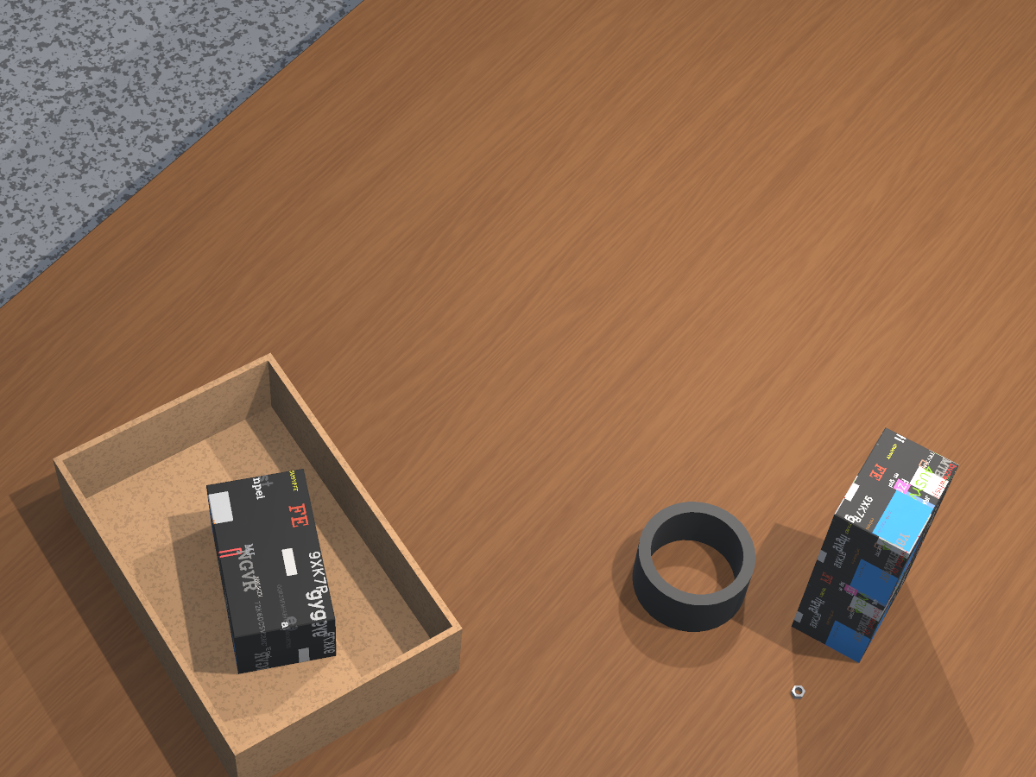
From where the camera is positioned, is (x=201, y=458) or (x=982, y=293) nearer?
(x=201, y=458)

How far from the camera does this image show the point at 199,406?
5.658 feet

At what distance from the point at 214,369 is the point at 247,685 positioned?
1.004 feet

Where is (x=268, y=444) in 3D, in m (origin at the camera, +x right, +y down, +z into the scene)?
(-0.213, 0.048, 1.771)

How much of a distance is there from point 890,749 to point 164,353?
2.313ft

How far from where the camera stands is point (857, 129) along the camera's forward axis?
2.007 metres

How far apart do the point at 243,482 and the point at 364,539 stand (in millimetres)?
117

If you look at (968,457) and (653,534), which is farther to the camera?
(968,457)

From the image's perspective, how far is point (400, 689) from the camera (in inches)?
64.13

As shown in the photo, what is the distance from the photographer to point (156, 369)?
1.809 m

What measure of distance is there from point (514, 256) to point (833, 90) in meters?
0.381

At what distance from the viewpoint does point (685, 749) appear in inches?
64.76

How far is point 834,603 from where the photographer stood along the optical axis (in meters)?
1.647

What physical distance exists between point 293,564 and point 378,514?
79mm

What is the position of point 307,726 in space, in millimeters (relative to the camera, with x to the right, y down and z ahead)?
(-160, 257, 1578)

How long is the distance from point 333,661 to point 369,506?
12.8 centimetres

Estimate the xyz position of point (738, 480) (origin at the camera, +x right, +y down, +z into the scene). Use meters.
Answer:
(0.190, 0.079, 1.784)

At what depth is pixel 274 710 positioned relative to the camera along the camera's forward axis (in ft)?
5.377

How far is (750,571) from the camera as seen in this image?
1681mm

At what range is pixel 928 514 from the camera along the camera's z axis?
1556 mm
